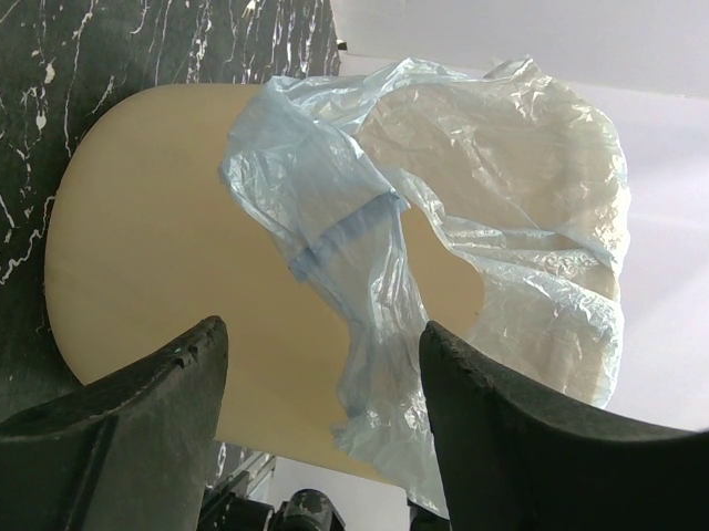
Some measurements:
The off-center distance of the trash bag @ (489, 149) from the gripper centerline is 7 cm right.
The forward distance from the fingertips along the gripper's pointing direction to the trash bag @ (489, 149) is 8 cm.
